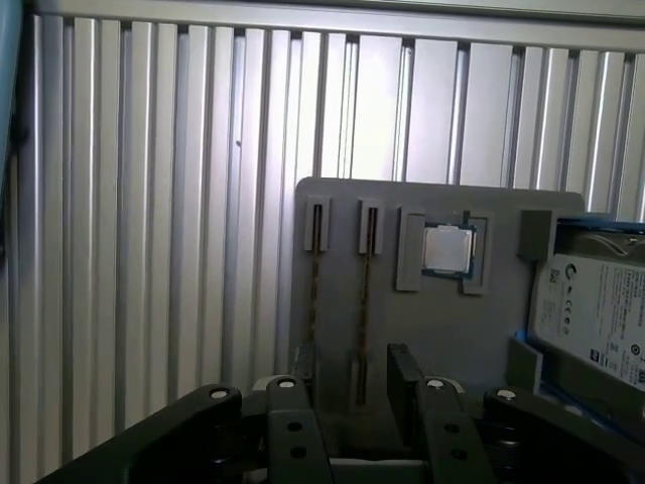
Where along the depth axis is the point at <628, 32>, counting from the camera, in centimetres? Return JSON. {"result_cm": 27.7}
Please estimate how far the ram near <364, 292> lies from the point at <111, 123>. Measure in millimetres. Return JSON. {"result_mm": 217}
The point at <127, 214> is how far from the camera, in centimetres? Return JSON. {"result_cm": 28.8}
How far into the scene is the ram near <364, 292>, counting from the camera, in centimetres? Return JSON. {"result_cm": 28.3}
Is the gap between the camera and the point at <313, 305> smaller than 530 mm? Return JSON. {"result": true}
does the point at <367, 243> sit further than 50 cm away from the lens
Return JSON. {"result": false}
